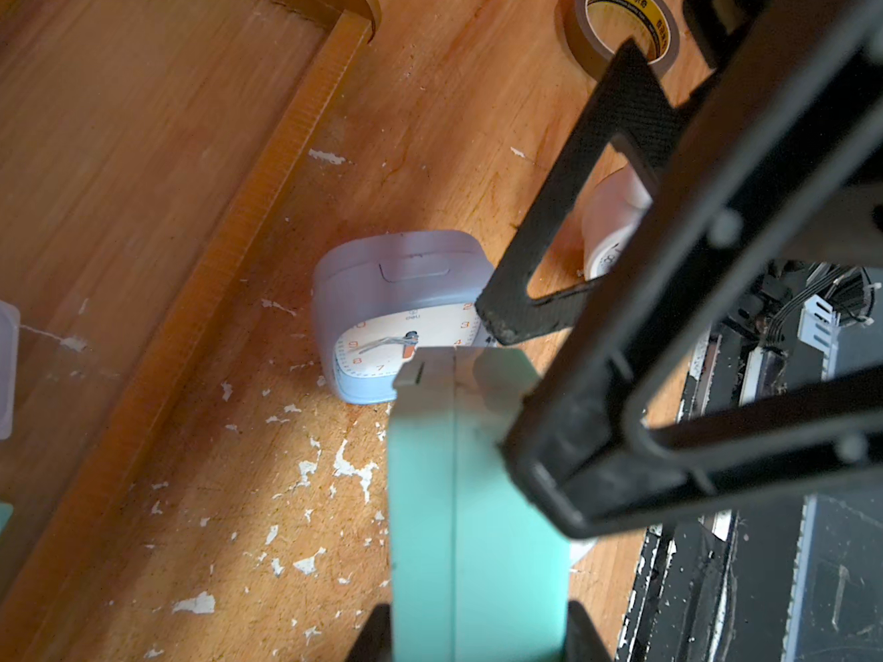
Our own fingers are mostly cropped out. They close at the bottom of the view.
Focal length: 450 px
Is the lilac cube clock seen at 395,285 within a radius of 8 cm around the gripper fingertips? Nope.
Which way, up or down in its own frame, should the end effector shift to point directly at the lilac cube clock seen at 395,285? Up.
